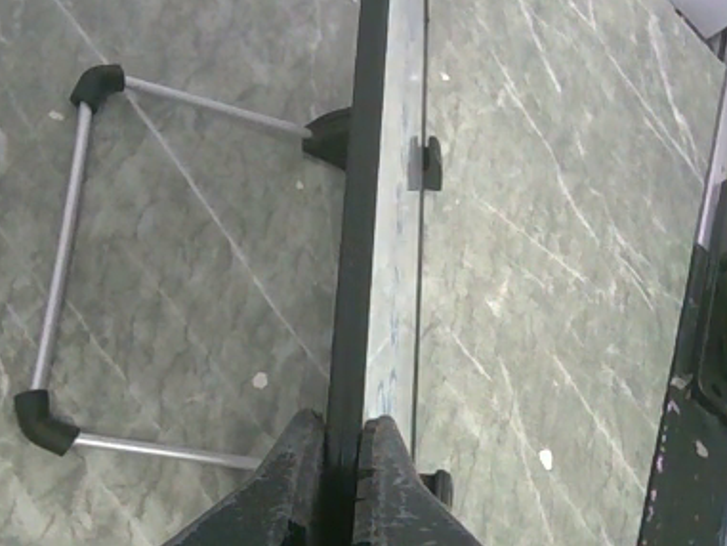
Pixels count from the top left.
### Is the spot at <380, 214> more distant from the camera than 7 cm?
Yes

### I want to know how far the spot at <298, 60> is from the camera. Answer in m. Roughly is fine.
0.41

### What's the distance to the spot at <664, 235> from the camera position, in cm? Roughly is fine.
54

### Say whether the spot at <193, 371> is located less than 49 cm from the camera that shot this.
Yes

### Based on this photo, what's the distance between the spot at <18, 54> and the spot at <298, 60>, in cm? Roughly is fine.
13

